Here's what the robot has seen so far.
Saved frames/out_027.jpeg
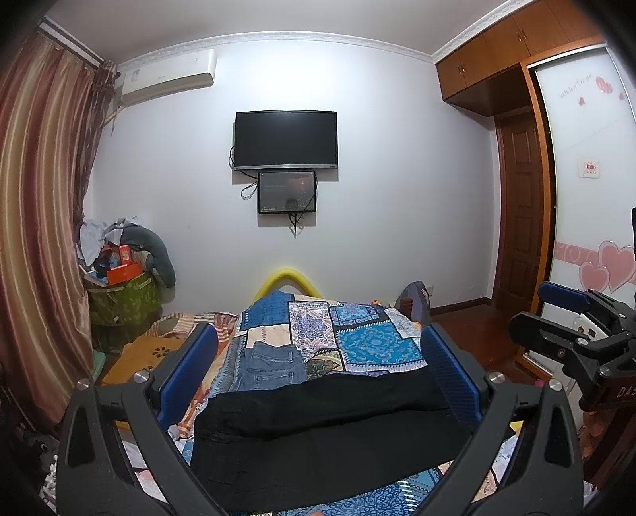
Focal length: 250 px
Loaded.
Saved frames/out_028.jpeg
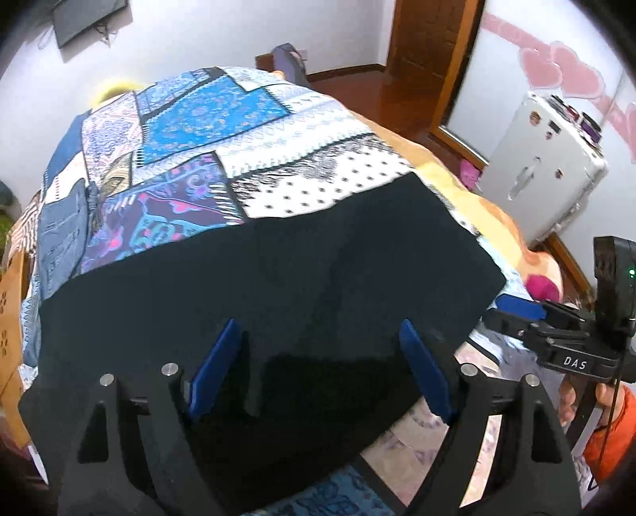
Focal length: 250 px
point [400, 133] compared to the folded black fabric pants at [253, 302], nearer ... The folded black fabric pants at [253, 302]
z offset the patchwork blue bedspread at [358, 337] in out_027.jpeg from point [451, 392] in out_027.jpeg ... 76 centimeters
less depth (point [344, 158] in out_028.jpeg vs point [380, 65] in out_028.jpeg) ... Point [344, 158] in out_028.jpeg
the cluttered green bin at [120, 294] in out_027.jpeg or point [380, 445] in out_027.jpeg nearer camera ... Point [380, 445] in out_027.jpeg
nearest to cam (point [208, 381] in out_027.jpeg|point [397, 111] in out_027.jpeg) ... Point [208, 381] in out_027.jpeg
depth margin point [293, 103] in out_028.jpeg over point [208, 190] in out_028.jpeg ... 11 centimeters
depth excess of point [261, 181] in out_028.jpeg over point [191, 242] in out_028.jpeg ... 10 centimeters
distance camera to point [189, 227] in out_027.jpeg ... 159 centimeters
